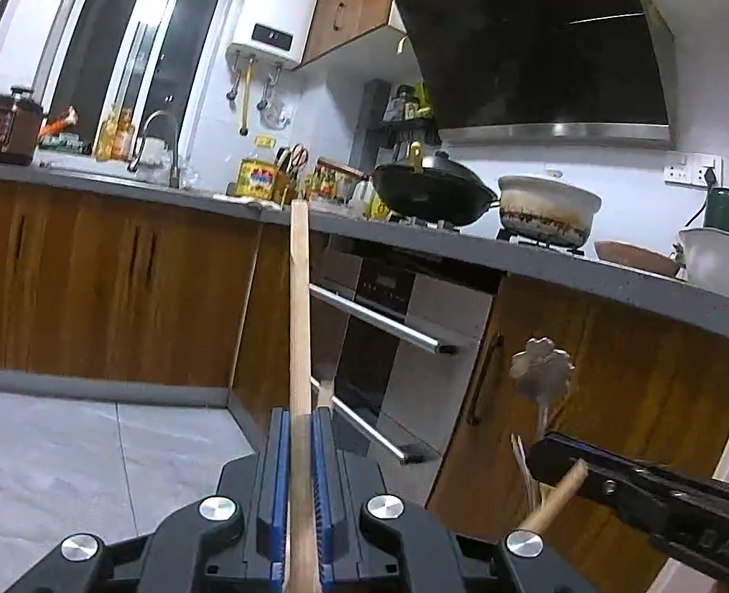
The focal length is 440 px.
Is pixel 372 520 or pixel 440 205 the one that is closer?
pixel 372 520

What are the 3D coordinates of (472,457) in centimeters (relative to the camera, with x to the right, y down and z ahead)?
(18.3, 25.6, 67.1)

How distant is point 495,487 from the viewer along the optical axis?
24.42 inches

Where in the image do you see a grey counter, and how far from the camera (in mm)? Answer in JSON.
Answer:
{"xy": [517, 258], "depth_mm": 627}

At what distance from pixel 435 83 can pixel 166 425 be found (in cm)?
152.7

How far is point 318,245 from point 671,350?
3.027 ft

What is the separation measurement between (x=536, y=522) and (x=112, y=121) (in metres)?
2.131

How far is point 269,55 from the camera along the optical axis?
181.7 centimetres

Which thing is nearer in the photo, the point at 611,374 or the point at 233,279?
the point at 611,374

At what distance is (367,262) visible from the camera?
992mm

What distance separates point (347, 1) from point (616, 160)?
1.275 metres

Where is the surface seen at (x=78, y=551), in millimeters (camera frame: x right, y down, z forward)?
(-49, 45, 56)

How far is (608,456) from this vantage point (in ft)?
0.487

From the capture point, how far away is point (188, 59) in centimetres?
184.8

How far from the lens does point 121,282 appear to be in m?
1.307

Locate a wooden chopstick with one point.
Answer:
(299, 305)

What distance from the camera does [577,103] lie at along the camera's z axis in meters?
1.053

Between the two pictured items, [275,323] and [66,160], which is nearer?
[275,323]

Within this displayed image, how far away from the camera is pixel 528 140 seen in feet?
4.309
